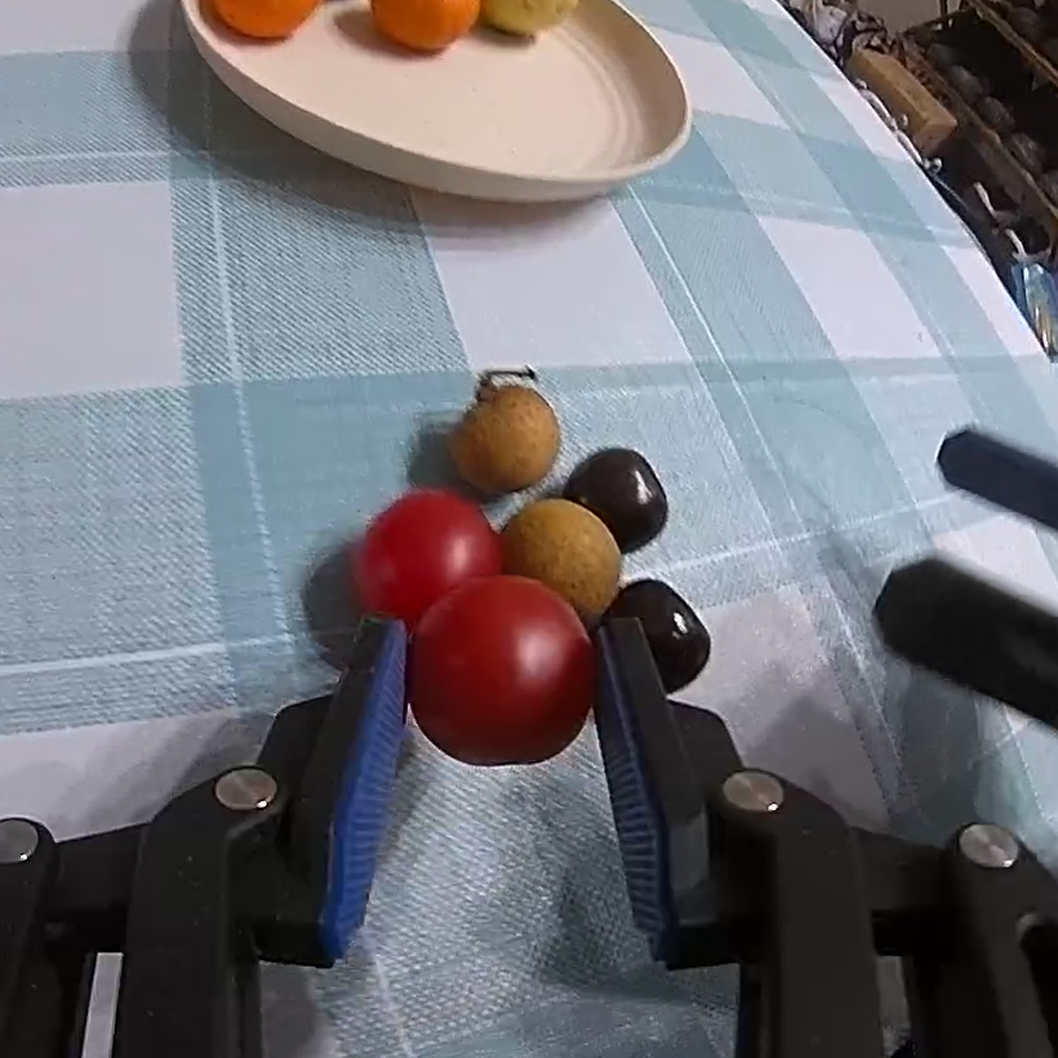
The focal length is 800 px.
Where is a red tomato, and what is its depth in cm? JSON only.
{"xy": [503, 658], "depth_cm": 12.2}
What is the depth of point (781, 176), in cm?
38.4
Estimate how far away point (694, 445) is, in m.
0.254
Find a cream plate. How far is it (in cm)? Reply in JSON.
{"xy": [560, 116], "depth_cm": 32.4}
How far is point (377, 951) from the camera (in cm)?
14.2
